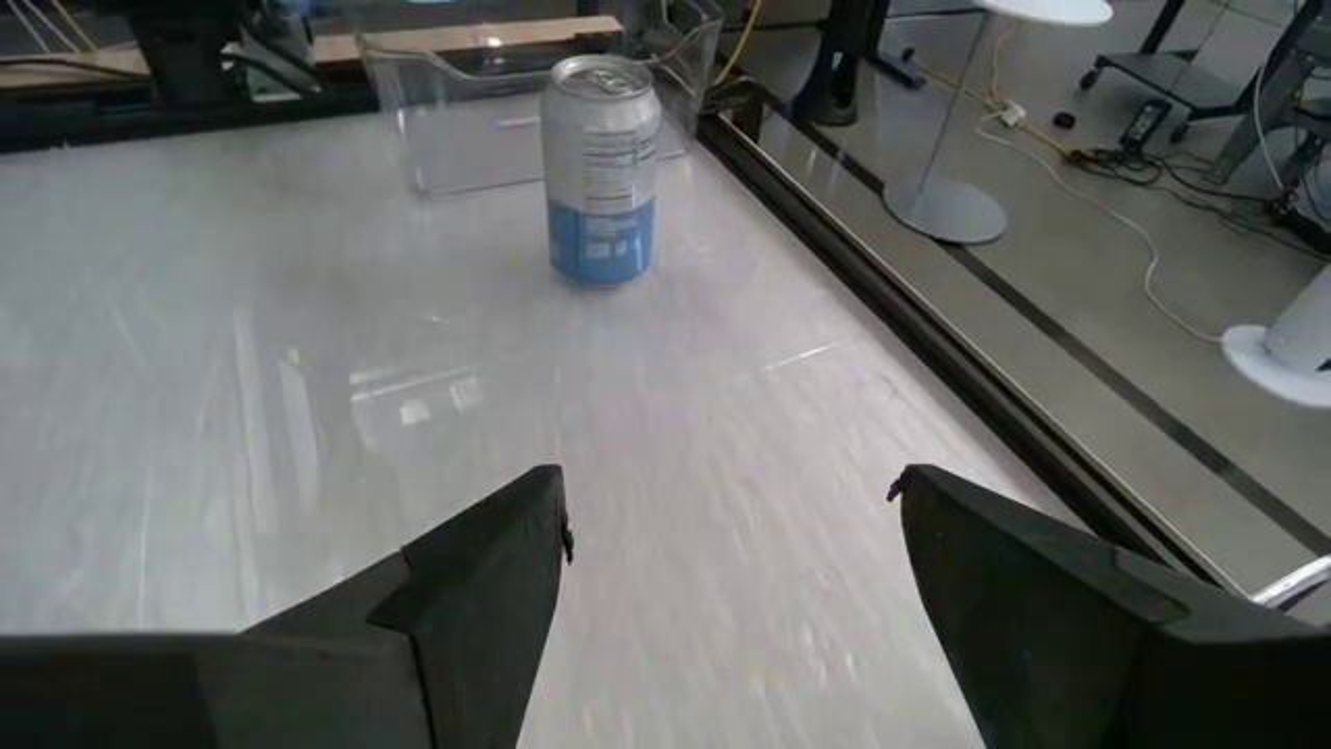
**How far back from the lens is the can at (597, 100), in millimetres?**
347 millimetres

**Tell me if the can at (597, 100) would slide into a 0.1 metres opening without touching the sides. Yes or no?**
yes

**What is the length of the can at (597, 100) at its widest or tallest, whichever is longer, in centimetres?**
12.6 centimetres

